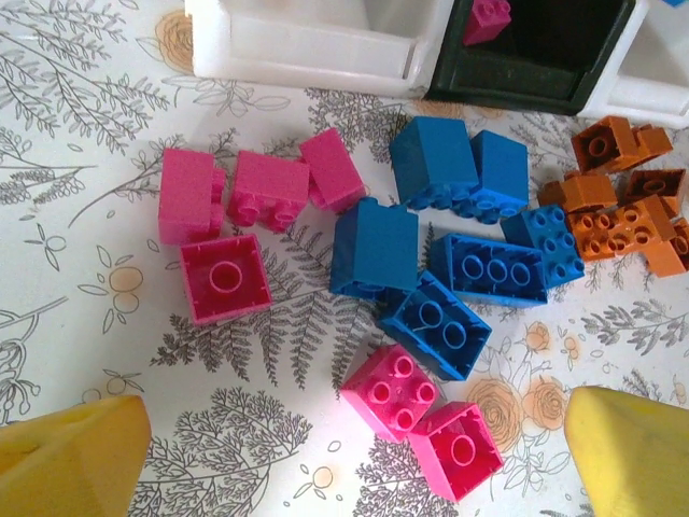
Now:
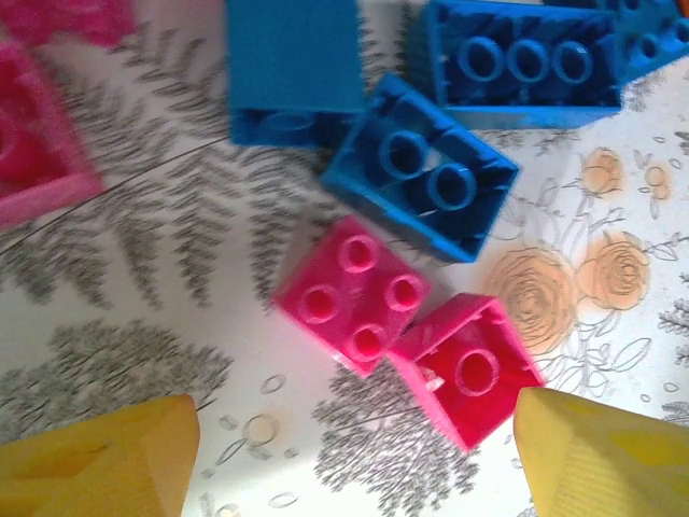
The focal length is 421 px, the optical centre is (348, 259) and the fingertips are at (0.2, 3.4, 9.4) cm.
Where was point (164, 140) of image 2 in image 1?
[294, 285]
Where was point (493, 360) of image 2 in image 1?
[473, 444]
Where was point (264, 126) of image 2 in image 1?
[353, 286]
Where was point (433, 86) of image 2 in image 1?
[448, 279]
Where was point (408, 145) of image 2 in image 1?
[433, 309]
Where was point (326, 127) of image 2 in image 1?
[389, 293]
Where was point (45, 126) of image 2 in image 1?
[259, 276]
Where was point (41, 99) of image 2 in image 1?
[261, 263]
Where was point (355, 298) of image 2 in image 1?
[397, 393]
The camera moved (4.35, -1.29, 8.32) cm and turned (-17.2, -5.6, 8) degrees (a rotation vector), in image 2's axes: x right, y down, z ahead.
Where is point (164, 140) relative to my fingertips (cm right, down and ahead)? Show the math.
In image 1: (294, 285)
Lens distortion: small
Corrected for the turn = (294, 285) rotated by (17.2, 5.6, -8) degrees = (330, 162)
Parallax in x = 330 - 164 = 166 px
Pixels from centre = 330 - 348 = -18 px
Depth = (focal length * move right - pixels from centre * move ahead) / parallax = (421 * 4.35 - (-18) * 8.32) / 166 = (1831.35 - (-149.76)) / 166 = 1981.11 / 166 = 11.9 cm
Right of the camera = (x - centre x) * depth / focal length = (164 - 348) * 11.9 / 421 = -5.2 cm
Down from the camera = (y - centre y) * depth / focal length = (140 - 259) * 11.9 / 421 = -3.4 cm
From the fingertips = (right, down, depth) - fingertips = (-5.2, -3.4, 11.9) - (0.2, 3.4, 9.4) = (-5.4, -6.8, 2.5) cm
Between the fingers? no
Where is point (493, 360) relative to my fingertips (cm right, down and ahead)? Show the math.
In image 1: (473, 444)
Lens distortion: small
Corrected for the turn = (473, 444) rotated by (17.2, 5.6, -8) degrees = (523, 291)
Parallax in y = 291 - 360 = -69 px
Pixels from centre = 291 - 259 = 32 px
Depth = (focal length * move down - pixels from centre * move ahead) / parallax = (421 * (-1.29) - 32 * 8.32) / (-69) = (-543.09 - 266.24) / (-69) = -809.33 / (-69) = 11.7 cm
Right of the camera = (x - centre x) * depth / focal length = (493 - 348) * 11.7 / 421 = 4.0 cm
Down from the camera = (y - centre y) * depth / focal length = (360 - 259) * 11.7 / 421 = 2.8 cm
From the fingertips = (right, down, depth) - fingertips = (4.0, 2.8, 11.7) - (0.2, 3.4, 9.4) = (3.8, -0.6, 2.3) cm
Between the fingers? no
